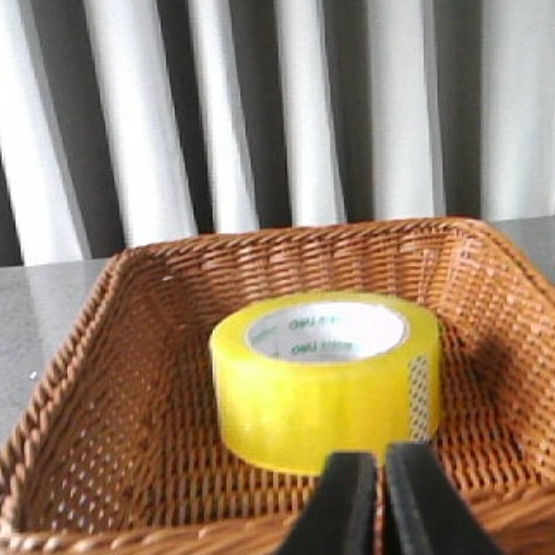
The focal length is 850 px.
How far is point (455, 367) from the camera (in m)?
0.478
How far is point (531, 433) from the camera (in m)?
0.391
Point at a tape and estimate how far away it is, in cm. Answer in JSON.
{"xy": [320, 376], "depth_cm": 36.8}
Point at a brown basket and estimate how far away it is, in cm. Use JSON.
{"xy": [113, 505], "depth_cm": 34.7}
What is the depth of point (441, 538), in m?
0.084
